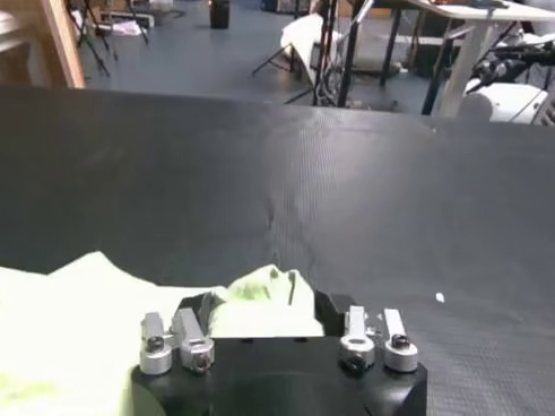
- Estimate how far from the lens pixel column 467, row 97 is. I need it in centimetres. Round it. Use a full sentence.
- The distance from the camera to pixel column 467, row 97 is 248 cm.
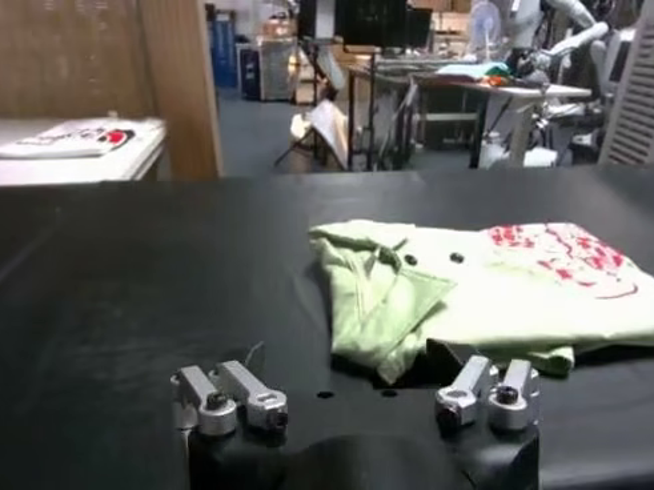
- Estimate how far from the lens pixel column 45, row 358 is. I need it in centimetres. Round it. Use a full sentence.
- The distance from the camera to pixel column 45, row 358 is 33 cm.
